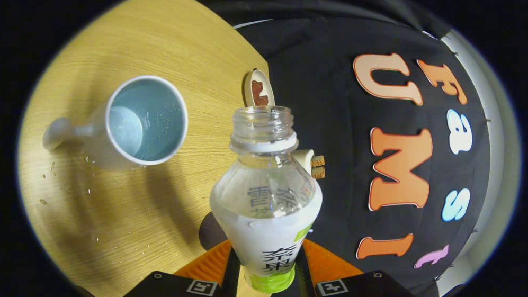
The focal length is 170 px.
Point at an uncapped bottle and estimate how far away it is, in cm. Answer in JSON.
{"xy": [267, 204], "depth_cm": 7.6}
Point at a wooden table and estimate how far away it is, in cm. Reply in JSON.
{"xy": [127, 225], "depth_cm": 15.9}
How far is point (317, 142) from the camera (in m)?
0.621
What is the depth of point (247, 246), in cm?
8.6
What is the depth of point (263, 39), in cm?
63.2
